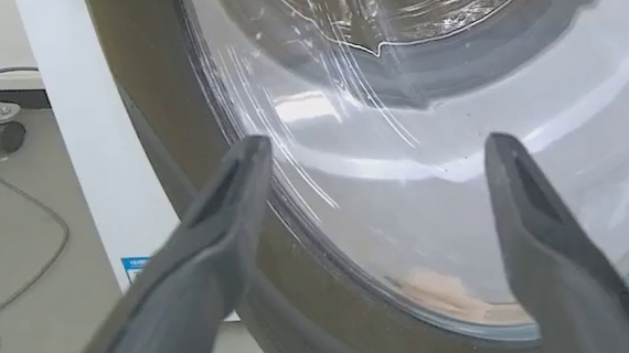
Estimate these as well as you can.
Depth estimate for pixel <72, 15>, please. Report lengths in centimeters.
About 41.6 cm from the camera.
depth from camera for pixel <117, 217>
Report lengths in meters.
Its depth is about 0.552 m.
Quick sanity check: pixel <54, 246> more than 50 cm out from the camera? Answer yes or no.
yes
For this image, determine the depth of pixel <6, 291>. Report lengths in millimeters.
It's roughly 762 mm from the lens.
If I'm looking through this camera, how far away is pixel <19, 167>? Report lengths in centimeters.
Close to 97.3 cm.
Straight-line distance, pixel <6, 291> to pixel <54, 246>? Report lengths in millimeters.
approx 82 mm
